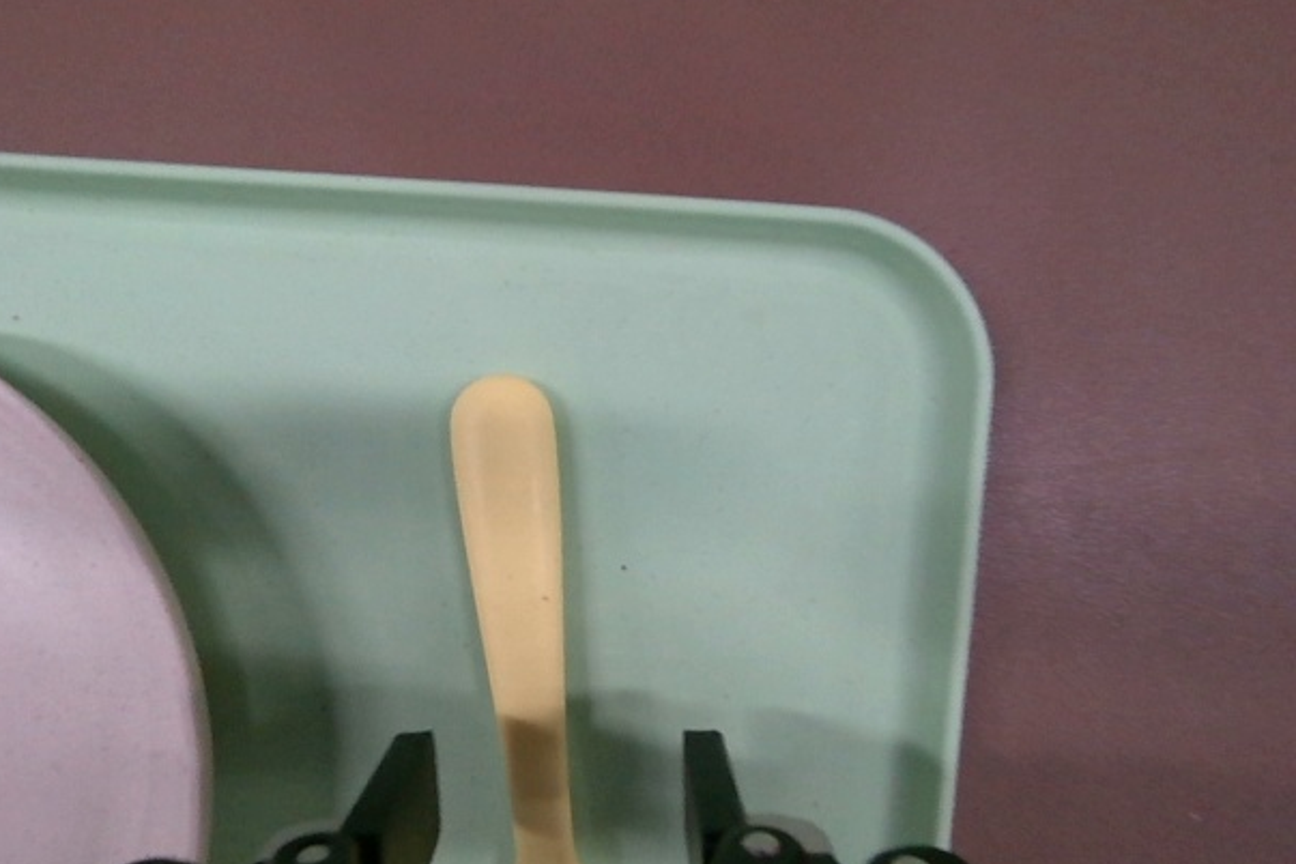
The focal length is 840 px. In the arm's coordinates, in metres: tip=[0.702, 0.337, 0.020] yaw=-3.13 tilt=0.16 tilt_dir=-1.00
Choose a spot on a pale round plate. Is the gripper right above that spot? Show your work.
Pale round plate: at (65, 772)
Where the gripper would land: (561, 767)
Error right in the image ≈ -0.112 m
Error up in the image ≈ -0.006 m
Image right, in the arm's axes = (cos(yaw), sin(yaw)) = (cos(-3.13), sin(-3.13)) = (-1.000, -0.012)
Image up, in the arm's axes = (-sin(yaw), cos(yaw)) = (0.012, -1.000)
Move = error right · image right + error up · image up = -0.112 · (-1.000, -0.012) + (-0.006) · (0.012, -1.000) = (0.112, 0.007) m
Target = tip + move = (0.702, 0.337) + (0.112, 0.007) = (0.814, 0.344) m
Distance to move = √(0.112² + 0.007²) = 0.112 m
Lined up (within 0.02 m)? 0.112 ≥ 0.02, so no
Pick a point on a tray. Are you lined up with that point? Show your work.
Tray: at (256, 342)
Where the gripper would land: (561, 767)
Error right in the image ≈ -0.068 m
Error up in the image ≈ 0.089 m
Image right, in the arm's axes = (cos(yaw), sin(yaw)) = (cos(-3.13), sin(-3.13)) = (-1.000, -0.012)
Image up, in the arm's axes = (-sin(yaw), cos(yaw)) = (0.012, -1.000)
Move = error right · image right + error up · image up = -0.068 · (-1.000, -0.012) + 0.089 · (0.012, -1.000) = (0.069, -0.088) m
Target = tip + move = (0.702, 0.337) + (0.069, -0.088) = (0.771, 0.249) m
Distance to move = √(0.069² + (-0.088)²) = 0.112 m
Lined up (within 0.02 m)? 0.112 ≥ 0.02, so no
